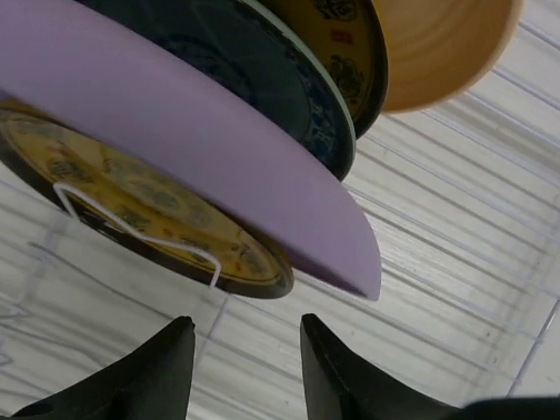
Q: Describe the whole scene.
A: A white wire rack holds a light purple item, patterned yellow plates with dark rims, a dark teal plate and a plain light orange dish. Two black gripper fingers reach in from the bottom of the view. The surface behind the wires is pale.
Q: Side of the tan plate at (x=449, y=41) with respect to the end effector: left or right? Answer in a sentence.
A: Horizontally, the tan plate at (x=449, y=41) is offset from the gripper to the right.
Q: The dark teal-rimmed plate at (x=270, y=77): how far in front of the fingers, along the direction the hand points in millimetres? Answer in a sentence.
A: To be level with the dark teal-rimmed plate at (x=270, y=77), the gripper must still advance 78 mm.
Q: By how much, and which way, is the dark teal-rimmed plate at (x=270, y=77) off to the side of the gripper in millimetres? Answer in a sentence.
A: The left/right gap between the gripper fingers and the dark teal-rimmed plate at (x=270, y=77) measures 9 mm to the right.
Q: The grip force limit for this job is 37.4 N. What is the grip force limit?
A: 37.4 N
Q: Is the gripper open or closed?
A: The gripper is open, with a gap between its two dark fingers.
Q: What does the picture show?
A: Several dishes stand in a white wire rack, with two dark gripper fingers at the bottom edge.
